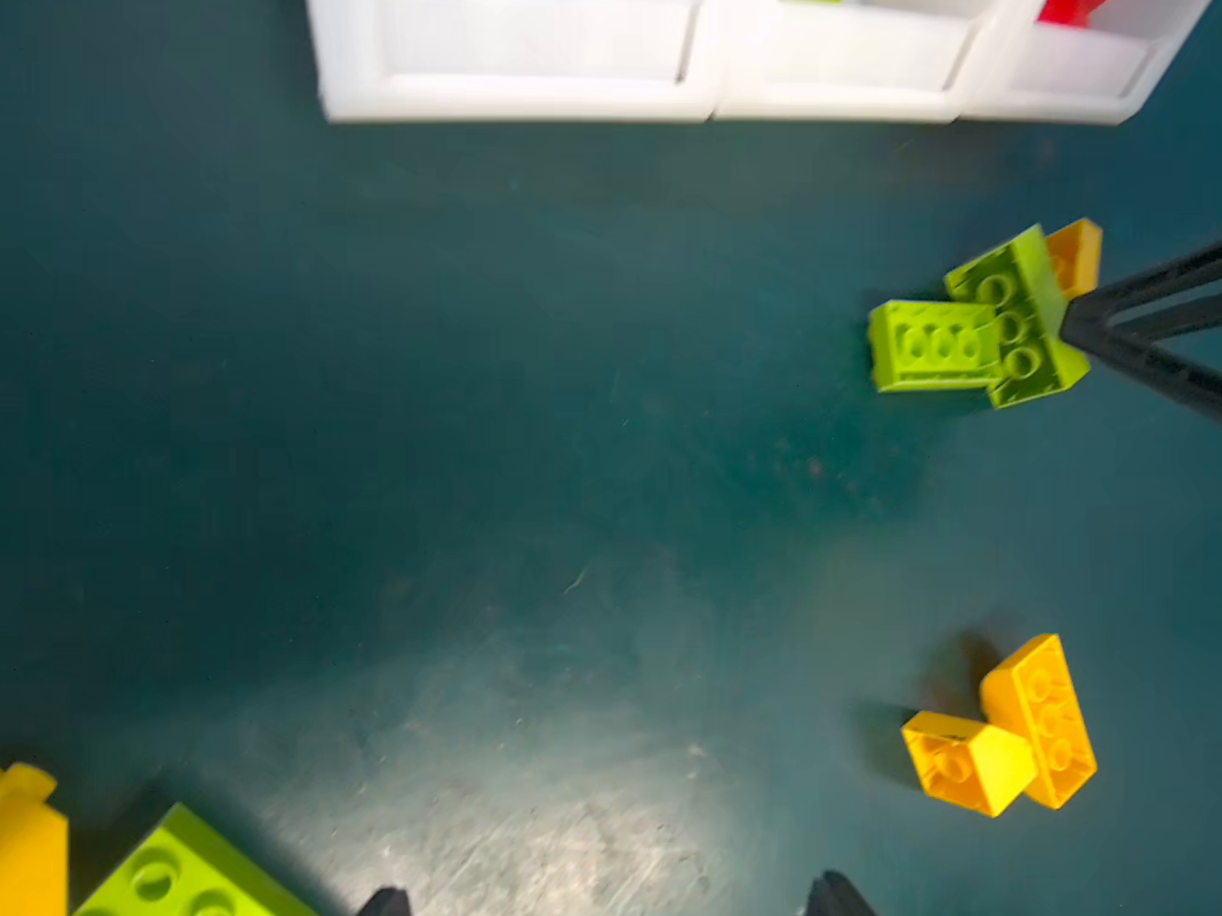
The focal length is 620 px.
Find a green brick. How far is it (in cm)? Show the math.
Location: (1009, 278)
Opposite edges: (991, 251), (1047, 394)
Size in the image = √((1047 − 991)² + (394 − 251)²) = 154 px
Real size ≈ 6.2 cm
Distance from the camera = focal length × real size / size in the image = 620 × 6.2 / 154 = 25.0 cm
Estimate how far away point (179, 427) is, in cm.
16.3
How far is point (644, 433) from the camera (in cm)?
21.7
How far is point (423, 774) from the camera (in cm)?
18.4
